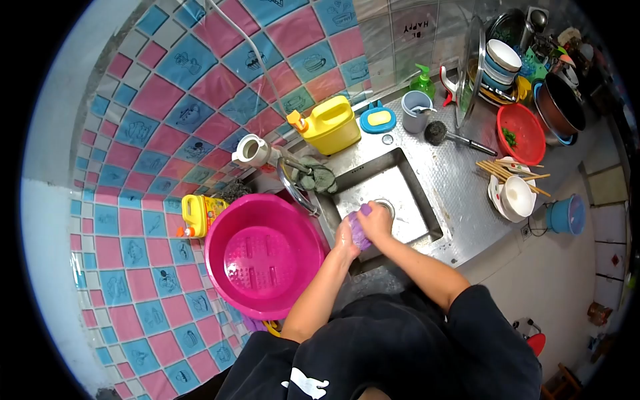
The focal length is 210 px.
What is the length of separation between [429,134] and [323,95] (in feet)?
1.132

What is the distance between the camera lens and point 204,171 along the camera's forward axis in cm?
58.2

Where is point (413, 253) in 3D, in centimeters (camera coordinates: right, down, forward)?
(17.4, 11.6, 41.9)

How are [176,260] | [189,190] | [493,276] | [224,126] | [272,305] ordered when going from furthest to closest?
[493,276] > [272,305] > [189,190] > [176,260] > [224,126]

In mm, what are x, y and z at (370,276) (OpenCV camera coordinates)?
(113, 235, 600)

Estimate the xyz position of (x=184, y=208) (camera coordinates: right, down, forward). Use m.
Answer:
(-0.496, 0.023, 0.545)

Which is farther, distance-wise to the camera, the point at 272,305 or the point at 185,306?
the point at 272,305

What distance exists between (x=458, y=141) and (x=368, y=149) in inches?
12.16

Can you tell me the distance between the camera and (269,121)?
524mm

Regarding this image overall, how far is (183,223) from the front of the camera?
2.079 feet

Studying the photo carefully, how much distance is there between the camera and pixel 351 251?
477 mm

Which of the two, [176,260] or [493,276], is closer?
[176,260]

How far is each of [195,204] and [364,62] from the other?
0.692m

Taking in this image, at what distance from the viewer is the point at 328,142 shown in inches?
23.70

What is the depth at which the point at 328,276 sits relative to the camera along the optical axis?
16.76 inches

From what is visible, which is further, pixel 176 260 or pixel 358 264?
pixel 358 264

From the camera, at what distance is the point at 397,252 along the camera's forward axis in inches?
17.16

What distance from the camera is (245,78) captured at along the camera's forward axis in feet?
1.134

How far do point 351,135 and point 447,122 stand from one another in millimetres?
339

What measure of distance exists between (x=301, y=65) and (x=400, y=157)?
0.444 metres

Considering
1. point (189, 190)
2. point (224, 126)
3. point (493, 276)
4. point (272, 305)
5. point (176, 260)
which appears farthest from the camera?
point (493, 276)

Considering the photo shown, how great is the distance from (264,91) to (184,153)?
285 millimetres

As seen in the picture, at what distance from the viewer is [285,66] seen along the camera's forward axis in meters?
0.367
